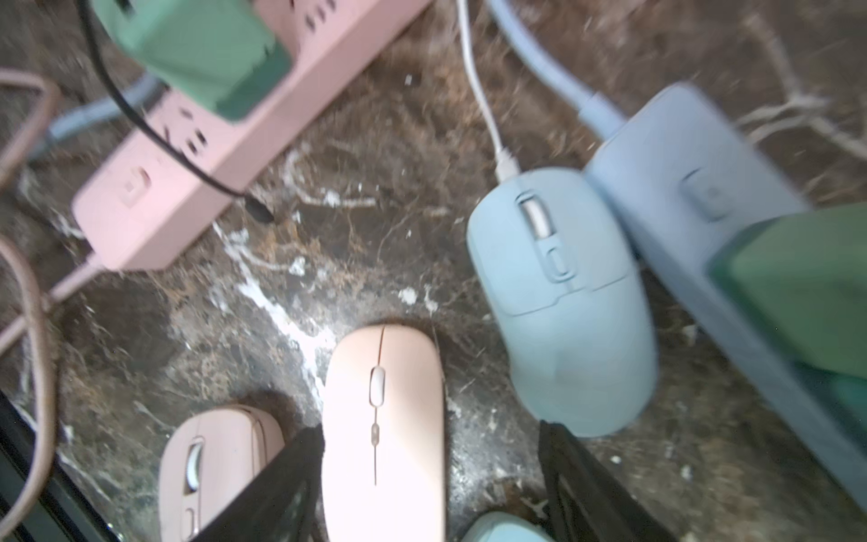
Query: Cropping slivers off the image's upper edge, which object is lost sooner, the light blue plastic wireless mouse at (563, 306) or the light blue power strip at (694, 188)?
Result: the light blue power strip
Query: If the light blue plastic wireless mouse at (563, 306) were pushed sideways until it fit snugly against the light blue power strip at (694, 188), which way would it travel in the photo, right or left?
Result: right
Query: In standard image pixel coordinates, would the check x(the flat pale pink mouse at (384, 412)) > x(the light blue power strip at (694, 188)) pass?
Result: no
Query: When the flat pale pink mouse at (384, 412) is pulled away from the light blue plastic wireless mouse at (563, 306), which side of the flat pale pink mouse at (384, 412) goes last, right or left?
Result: right
